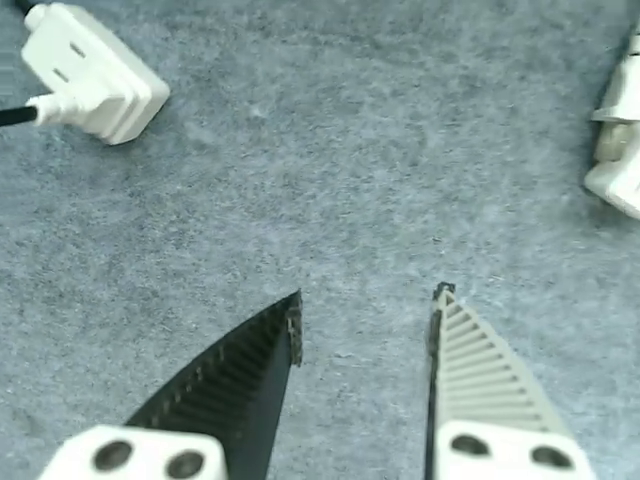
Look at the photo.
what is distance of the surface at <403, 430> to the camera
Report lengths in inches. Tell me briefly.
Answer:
Estimated at 9.9 inches.
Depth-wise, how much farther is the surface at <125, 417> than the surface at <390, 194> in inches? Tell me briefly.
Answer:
About 2.4 inches further away.
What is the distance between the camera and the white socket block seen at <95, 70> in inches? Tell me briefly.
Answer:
Roughly 6.6 inches from the viewpoint.
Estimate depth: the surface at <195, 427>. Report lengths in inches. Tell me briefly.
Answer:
Roughly 3.2 inches.
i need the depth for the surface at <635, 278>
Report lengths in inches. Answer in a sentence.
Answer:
It's about 8.1 inches away.
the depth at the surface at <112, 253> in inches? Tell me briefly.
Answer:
Depth: 8.7 inches.
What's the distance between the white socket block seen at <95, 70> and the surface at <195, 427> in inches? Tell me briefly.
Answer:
Around 5.6 inches.
